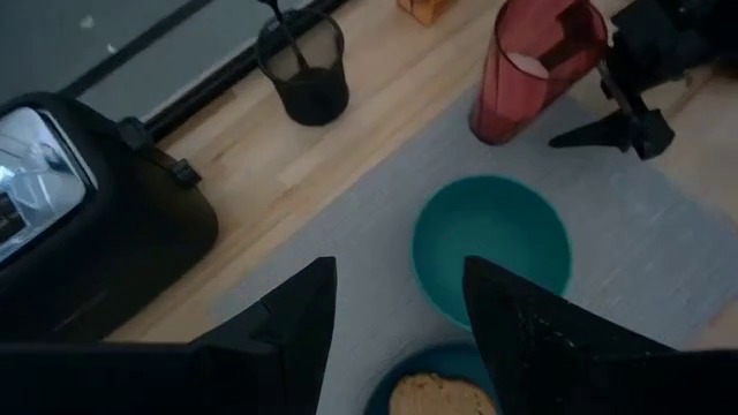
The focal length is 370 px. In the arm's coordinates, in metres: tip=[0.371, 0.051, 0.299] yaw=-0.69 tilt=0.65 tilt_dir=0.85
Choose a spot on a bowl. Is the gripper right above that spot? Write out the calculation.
Bowl: at (488, 219)
Going straight down, the gripper lands at: (376, 314)
Gap right in the picture ≈ 0.124 m
Gap up in the picture ≈ 0.100 m
Picture right, in the arm's axes = (cos(yaw), sin(yaw)) = (cos(-0.69), sin(-0.69)) = (0.771, -0.637)
Picture up, in the arm's axes = (-sin(yaw), cos(yaw)) = (0.637, 0.771)
Move = gap right × picture right + gap up × picture up = 0.124 × (0.771, -0.637) + 0.100 × (0.637, 0.771) = (0.159, -0.002) m
New position = tip + move = (0.371, 0.051) + (0.159, -0.002) = (0.530, 0.049) m
Length of the move = √(0.159² + (-0.002)²) = 0.159 m
Lined up (within 0.02 m)? 0.159 ≥ 0.02, so no
